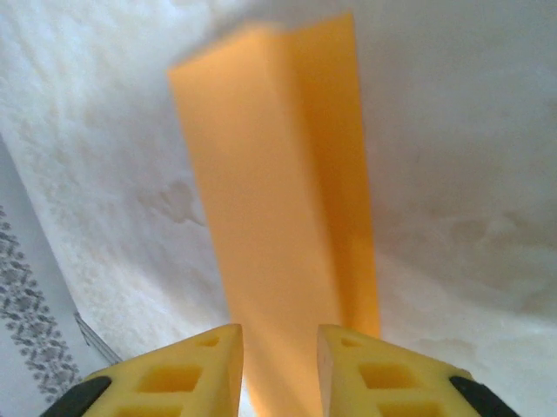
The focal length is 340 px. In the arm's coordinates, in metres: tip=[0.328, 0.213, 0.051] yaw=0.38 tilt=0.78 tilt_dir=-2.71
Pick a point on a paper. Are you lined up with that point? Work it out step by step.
Paper: pixel (270, 200)
Where the gripper would land if lowered straight down: (361, 274)
Gap right in the image ≈ -0.041 m
Gap up in the image ≈ 0.015 m
Image right, in the arm's axes = (cos(yaw), sin(yaw)) = (cos(0.38), sin(0.38)) = (0.929, 0.371)
Image up, in the arm's axes = (-sin(yaw), cos(yaw)) = (-0.371, 0.929)
Move = gap right × image right + gap up × image up = -0.041 × (0.929, 0.371) + 0.015 × (-0.371, 0.929) = (-0.044, -0.001) m
New position = tip + move = (0.328, 0.213) + (-0.044, -0.001) = (0.284, 0.212) m
Distance to move = √((-0.044)² + (-0.001)²) = 0.044 m
Lined up (within 0.02 m)? 0.044 ≥ 0.02, so no
